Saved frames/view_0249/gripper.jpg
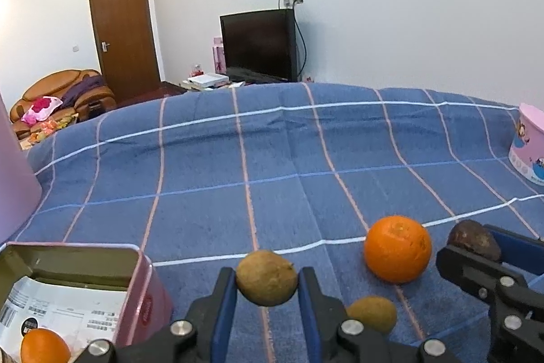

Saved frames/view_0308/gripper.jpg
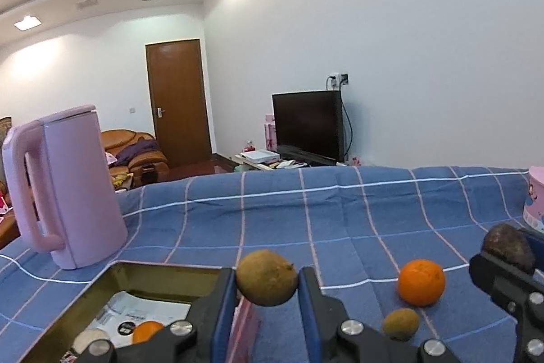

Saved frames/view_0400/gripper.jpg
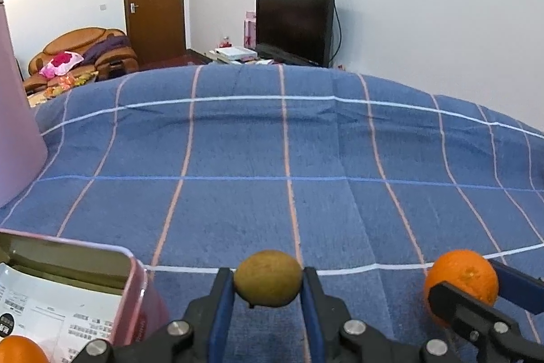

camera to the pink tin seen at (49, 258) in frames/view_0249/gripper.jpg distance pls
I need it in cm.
15.4
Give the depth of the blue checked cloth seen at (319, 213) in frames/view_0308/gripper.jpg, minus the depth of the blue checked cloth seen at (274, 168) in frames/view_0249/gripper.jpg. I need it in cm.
10.3
